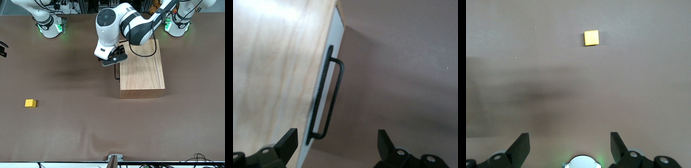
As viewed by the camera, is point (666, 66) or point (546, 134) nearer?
point (666, 66)

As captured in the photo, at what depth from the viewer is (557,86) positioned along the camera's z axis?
0.607m

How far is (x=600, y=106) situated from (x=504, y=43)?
0.487m

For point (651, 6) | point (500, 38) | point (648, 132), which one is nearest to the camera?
point (651, 6)

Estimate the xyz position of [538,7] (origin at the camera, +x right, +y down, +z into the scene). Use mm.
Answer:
(-151, -292, 524)

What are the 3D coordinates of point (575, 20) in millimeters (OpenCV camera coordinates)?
(-12, -248, 532)

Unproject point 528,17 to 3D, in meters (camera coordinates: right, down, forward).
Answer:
(-0.195, -0.260, 0.534)

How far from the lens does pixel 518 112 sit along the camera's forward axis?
647 mm

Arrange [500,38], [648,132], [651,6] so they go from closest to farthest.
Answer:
[651,6]
[500,38]
[648,132]

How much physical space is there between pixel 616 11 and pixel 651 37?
6.73 inches

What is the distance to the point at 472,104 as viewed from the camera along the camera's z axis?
0.641m

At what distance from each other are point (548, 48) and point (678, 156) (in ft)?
2.696

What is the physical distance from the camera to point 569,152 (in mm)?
702

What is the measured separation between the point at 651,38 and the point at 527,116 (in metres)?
0.640

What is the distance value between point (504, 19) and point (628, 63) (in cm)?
52.5

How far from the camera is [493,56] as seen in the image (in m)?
0.579

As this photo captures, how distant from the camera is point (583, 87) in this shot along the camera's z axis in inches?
23.78

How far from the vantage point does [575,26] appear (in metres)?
0.539

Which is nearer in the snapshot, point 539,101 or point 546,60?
point 546,60

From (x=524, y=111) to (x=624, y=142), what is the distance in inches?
20.13

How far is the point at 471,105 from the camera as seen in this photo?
0.644 meters

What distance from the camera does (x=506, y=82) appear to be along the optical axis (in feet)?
1.997

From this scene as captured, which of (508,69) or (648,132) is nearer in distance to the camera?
(508,69)
